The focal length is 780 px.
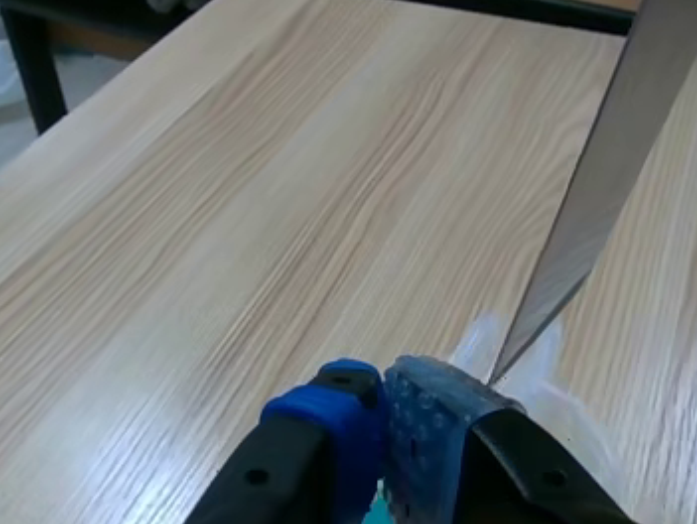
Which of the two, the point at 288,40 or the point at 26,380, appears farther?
the point at 288,40

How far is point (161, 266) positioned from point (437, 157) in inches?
7.29

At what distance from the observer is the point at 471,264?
0.417m

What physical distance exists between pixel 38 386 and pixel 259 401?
0.105 m

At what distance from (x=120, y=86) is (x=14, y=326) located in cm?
24.1

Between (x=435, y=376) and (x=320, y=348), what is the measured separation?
0.849 feet

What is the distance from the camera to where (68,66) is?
183.9 cm

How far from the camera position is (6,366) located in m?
0.365

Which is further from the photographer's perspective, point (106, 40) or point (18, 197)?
point (106, 40)

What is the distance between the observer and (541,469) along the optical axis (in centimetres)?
9.0

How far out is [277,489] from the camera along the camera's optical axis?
0.086 m

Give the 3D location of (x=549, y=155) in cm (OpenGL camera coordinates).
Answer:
(12.3, 6.4, -49.7)

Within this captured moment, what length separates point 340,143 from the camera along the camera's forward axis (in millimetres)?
509

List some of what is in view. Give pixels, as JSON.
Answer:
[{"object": "knife", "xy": [634, 108]}]

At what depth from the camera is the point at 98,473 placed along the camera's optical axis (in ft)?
1.041

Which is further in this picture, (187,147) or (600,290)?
(187,147)

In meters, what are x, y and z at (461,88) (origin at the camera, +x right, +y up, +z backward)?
(0.077, 0.118, -0.560)

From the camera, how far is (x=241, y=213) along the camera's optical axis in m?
0.454
